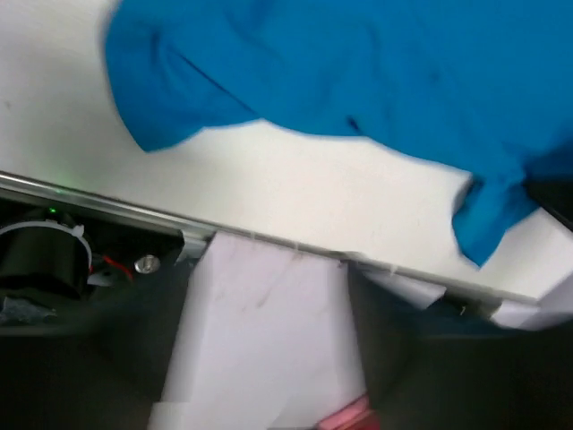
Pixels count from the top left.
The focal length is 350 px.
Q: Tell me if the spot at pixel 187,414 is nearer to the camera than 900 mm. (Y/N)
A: Y
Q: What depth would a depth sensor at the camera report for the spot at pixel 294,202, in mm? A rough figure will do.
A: 323 mm
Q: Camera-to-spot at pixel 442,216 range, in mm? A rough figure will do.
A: 417 mm
